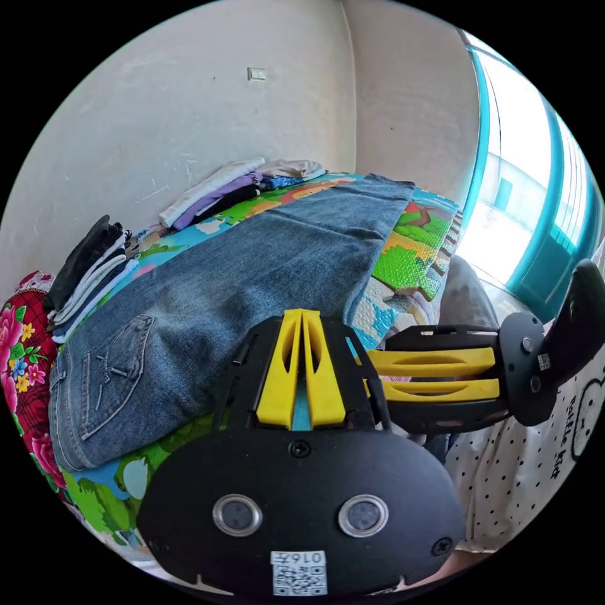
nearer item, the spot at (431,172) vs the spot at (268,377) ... the spot at (268,377)
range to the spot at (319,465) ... 4 cm
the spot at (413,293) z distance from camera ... 24 cm
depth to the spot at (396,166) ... 129 cm
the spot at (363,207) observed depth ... 46 cm
